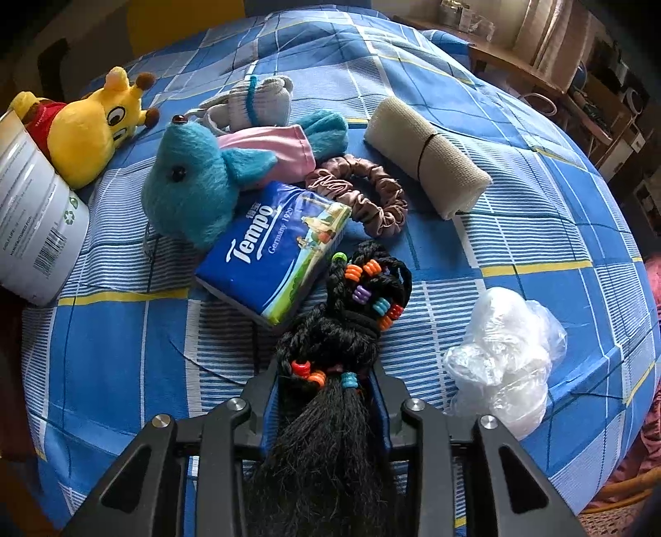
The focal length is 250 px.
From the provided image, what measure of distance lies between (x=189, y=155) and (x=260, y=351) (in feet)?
0.360

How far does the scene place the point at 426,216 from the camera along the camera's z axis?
0.156 meters

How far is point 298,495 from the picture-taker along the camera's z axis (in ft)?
0.222

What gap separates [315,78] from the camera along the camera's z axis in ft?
0.746

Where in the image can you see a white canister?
(33, 215)

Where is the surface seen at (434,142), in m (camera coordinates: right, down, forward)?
(0.069, -0.092, 0.130)

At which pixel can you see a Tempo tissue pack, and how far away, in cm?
[273, 252], 11.6 cm

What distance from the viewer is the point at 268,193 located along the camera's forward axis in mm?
131

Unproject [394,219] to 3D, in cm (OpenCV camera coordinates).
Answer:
(4.0, -3.9, 13.8)

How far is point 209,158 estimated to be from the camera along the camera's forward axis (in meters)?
0.111

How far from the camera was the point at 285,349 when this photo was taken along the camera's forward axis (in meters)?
0.102

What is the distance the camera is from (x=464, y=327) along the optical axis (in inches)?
4.99

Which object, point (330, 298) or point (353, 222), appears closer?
point (330, 298)

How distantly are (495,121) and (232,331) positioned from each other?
1.180 feet

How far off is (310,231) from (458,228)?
0.342 feet

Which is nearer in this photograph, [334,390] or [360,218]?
[334,390]

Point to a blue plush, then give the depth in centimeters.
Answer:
(198, 182), 11.2 centimeters

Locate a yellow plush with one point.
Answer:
[87,128]

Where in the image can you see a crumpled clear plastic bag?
(504,355)

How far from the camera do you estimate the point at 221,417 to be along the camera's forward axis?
0.224 ft

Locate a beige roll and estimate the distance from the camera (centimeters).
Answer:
[430,157], 13.5 centimeters

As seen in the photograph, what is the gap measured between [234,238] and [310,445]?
0.327ft

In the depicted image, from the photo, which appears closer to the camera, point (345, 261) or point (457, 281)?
point (345, 261)
